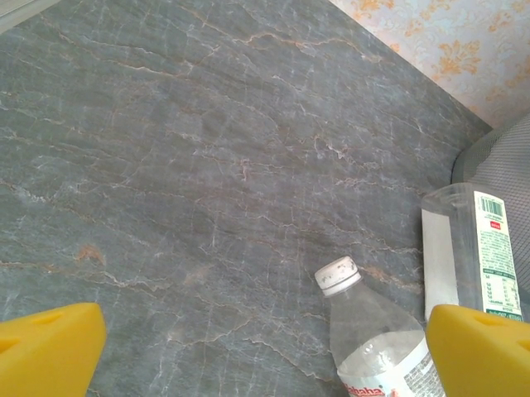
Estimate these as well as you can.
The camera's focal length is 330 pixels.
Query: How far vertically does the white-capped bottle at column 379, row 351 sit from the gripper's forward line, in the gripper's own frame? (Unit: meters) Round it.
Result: 0.11 m down
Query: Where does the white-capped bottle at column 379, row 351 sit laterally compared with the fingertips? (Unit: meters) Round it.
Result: 0.08 m to the right
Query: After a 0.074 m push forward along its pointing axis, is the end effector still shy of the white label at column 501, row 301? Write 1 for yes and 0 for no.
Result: 1
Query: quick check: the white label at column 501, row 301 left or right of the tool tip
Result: right
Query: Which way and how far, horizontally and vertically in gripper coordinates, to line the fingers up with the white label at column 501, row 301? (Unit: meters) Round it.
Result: 0.19 m to the right, then 0.11 m down
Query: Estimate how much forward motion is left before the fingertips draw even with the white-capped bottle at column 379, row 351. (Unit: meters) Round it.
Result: 0.08 m
